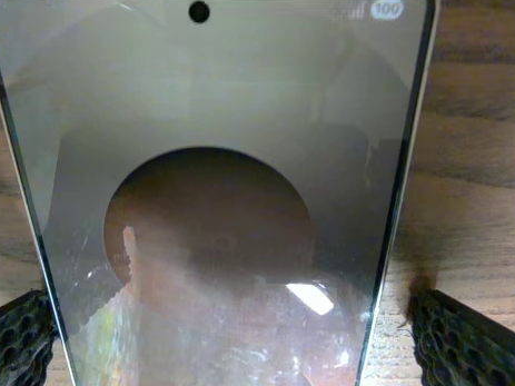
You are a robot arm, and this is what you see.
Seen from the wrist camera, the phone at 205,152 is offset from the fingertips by 0.3 cm left.
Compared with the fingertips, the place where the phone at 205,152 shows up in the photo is higher.
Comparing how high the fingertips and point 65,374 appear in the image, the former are higher.
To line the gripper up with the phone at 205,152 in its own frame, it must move 4.5 cm up.
